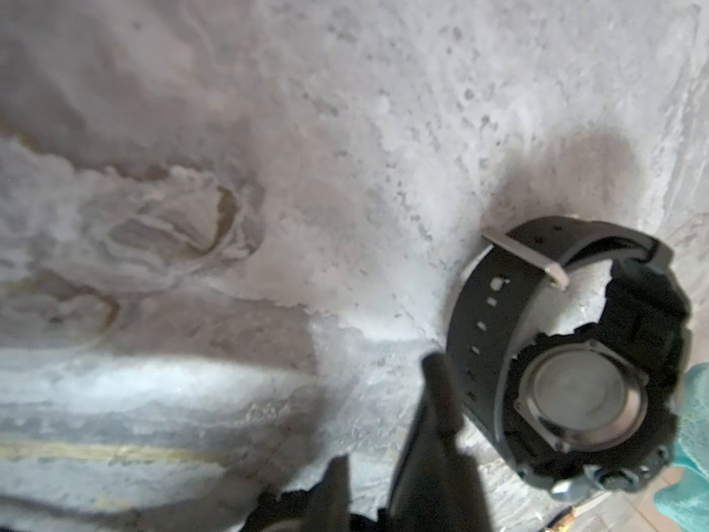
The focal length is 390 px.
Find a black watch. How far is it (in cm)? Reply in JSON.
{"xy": [566, 398], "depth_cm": 12.6}
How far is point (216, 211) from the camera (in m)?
0.070
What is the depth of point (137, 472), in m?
0.090
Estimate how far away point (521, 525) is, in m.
0.294
